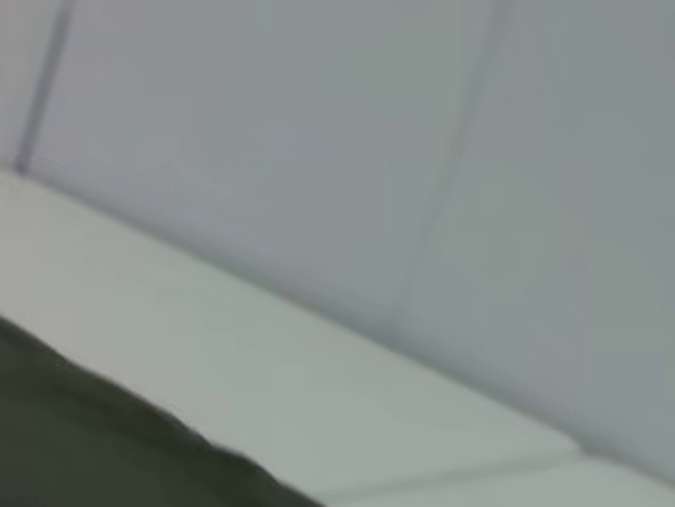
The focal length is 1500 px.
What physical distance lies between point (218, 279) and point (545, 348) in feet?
0.82

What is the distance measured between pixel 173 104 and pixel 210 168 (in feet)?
0.20

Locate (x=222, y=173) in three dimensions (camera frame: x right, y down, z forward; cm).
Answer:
(-8.7, -6.1, 114.5)

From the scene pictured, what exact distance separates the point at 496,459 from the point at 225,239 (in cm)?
35.6

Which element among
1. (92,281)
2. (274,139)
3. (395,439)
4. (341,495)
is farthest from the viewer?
(274,139)

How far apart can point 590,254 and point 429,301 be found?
0.416 ft

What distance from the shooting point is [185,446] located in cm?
69.2

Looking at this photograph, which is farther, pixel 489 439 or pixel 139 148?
pixel 139 148

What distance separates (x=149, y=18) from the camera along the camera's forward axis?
3.881 feet

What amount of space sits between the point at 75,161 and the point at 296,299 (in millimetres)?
239

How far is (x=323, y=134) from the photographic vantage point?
109.6 cm

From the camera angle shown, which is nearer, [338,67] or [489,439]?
[489,439]

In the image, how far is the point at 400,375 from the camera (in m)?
0.99

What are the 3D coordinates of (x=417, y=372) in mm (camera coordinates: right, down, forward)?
(54, 81, 1009)

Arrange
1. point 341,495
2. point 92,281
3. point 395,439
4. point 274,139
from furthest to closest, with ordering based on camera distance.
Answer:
1. point 274,139
2. point 92,281
3. point 395,439
4. point 341,495

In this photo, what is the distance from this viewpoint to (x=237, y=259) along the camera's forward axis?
113.6 cm

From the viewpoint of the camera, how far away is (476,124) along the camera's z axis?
1027 mm

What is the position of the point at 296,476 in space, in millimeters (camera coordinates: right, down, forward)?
(-20, 108, 726)

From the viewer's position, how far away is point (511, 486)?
2.711 ft

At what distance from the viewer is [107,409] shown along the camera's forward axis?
2.332ft

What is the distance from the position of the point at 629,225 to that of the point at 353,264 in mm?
216

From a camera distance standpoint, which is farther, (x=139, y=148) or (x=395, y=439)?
(x=139, y=148)

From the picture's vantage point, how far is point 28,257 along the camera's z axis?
980 millimetres
